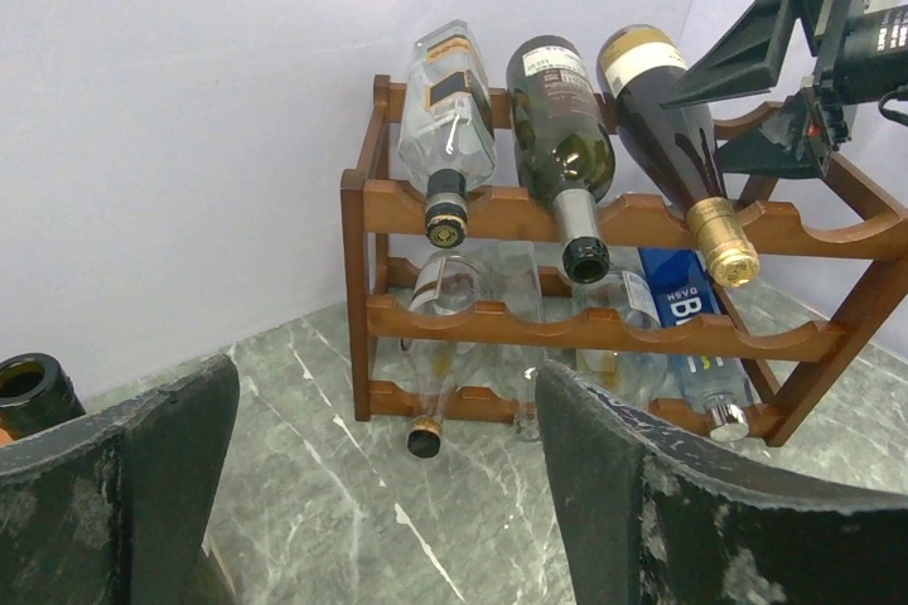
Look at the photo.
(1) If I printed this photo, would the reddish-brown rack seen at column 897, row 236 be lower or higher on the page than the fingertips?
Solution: Higher
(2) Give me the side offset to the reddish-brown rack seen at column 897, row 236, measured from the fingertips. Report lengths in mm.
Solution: Right 355 mm
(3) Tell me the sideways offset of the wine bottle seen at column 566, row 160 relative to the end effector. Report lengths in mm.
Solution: Right 121 mm
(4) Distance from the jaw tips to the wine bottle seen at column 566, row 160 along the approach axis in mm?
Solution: About 255 mm
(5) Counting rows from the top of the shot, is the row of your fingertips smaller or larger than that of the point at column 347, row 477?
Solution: Smaller
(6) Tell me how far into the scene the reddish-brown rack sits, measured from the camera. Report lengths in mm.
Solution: About 385 mm
